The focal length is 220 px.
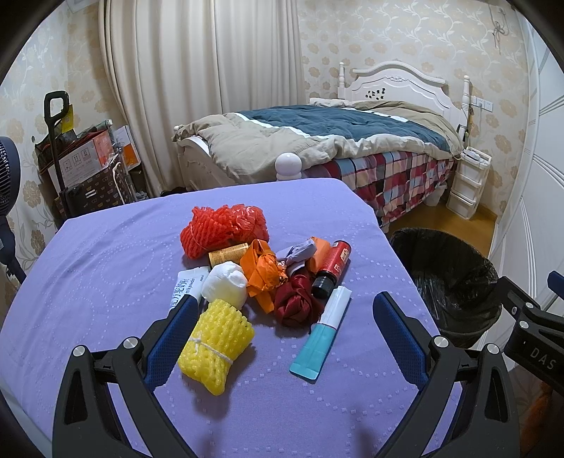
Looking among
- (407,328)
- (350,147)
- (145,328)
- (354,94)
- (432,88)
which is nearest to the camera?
(407,328)

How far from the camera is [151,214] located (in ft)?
1.224

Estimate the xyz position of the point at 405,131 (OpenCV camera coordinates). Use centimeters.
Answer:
(58.5, -50.9, 84.1)

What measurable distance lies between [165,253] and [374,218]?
1.048 ft

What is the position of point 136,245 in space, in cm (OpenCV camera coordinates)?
(-24.4, 1.4, 29.6)

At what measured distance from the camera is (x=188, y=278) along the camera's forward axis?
0.221 metres

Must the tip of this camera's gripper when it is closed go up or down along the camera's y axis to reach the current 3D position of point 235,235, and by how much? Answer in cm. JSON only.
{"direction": "up", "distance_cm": 3.6}

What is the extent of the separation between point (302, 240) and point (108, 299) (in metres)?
0.281

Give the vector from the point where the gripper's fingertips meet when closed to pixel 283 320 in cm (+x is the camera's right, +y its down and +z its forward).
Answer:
(-0.1, 3.6, 4.5)

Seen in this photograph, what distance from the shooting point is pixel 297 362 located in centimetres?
15.5

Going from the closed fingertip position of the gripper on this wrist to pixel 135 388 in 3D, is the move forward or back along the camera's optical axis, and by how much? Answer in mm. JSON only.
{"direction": "back", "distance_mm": 89}

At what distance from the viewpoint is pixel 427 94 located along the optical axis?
54.00 inches

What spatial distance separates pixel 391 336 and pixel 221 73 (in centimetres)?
217.6

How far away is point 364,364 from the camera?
0.149 metres

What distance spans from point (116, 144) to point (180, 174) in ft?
2.433

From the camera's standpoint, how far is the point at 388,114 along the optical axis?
4.860 ft

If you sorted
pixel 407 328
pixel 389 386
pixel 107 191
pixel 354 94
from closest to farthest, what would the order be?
pixel 407 328 → pixel 389 386 → pixel 107 191 → pixel 354 94

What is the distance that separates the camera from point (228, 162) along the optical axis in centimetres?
57.8

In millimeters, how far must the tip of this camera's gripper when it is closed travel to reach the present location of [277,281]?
58

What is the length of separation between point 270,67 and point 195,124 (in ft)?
4.668

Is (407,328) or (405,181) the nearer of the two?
(407,328)

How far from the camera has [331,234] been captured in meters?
0.288

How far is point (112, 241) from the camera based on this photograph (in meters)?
0.305

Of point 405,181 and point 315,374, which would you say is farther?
point 405,181

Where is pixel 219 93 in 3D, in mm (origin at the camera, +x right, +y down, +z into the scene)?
(-598, -1306, 1589)

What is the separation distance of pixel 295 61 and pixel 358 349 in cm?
270.7

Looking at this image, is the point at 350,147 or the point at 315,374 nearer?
the point at 315,374
